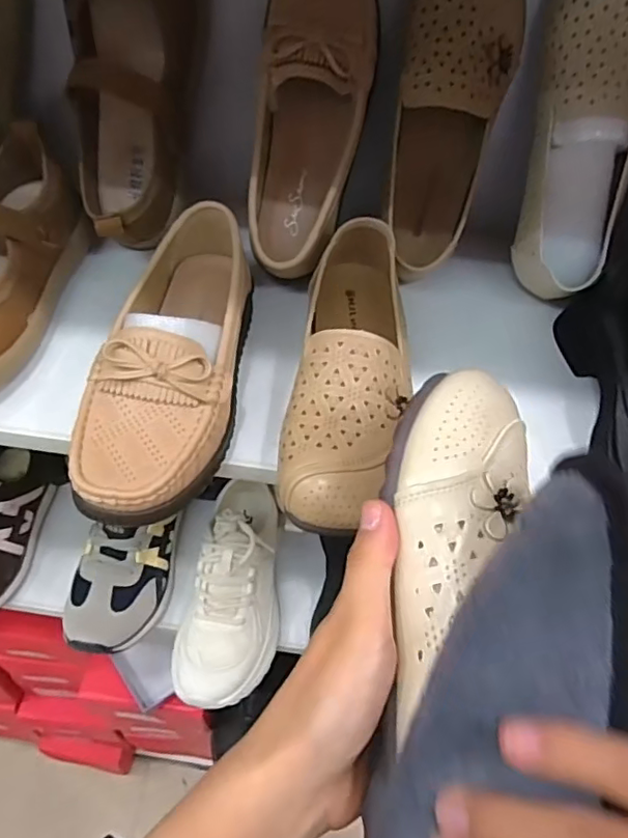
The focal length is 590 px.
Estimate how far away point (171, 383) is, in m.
0.347
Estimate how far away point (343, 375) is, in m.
0.354
